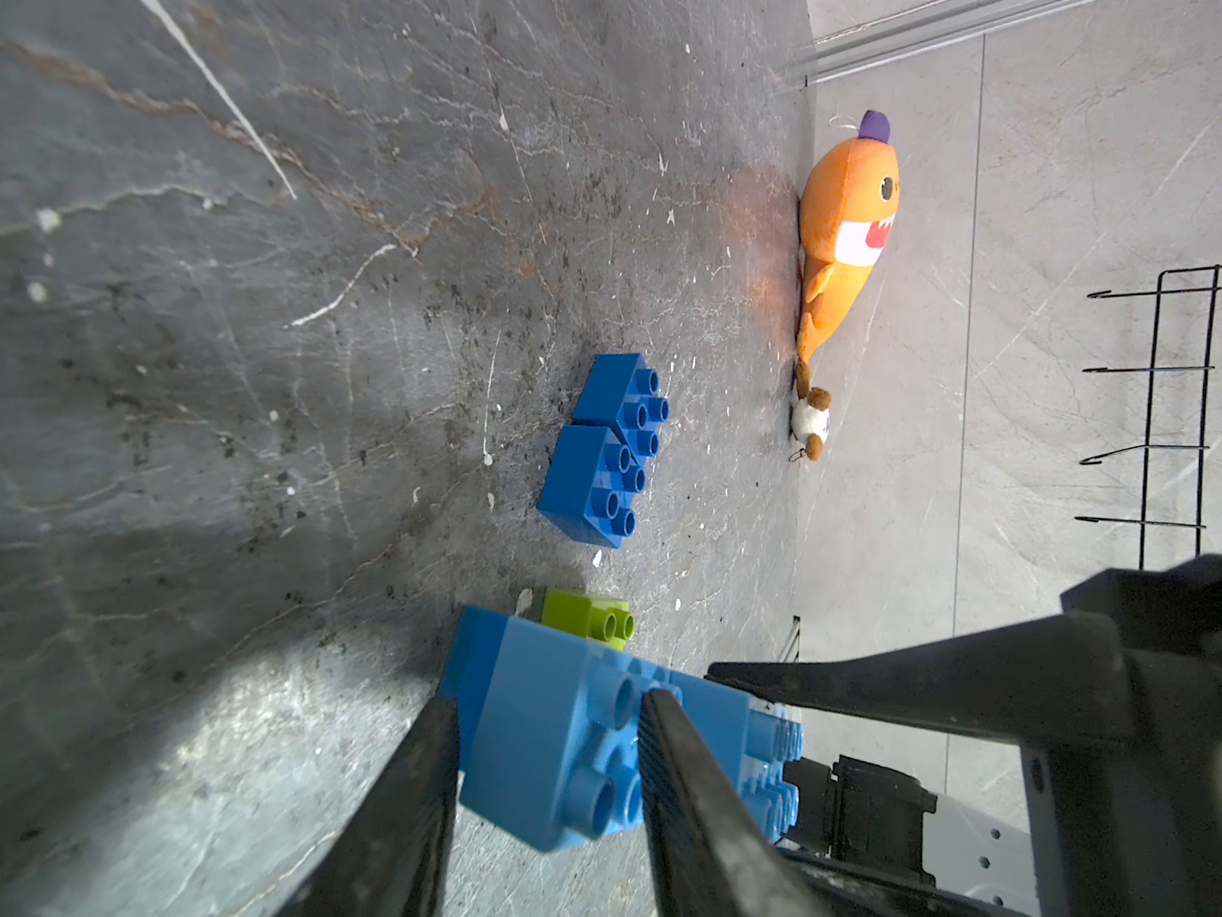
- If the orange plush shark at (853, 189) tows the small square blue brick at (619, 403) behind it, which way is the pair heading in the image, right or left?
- right
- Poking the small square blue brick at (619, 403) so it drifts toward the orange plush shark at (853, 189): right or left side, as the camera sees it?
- left
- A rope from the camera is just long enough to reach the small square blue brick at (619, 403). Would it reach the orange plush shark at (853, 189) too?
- no
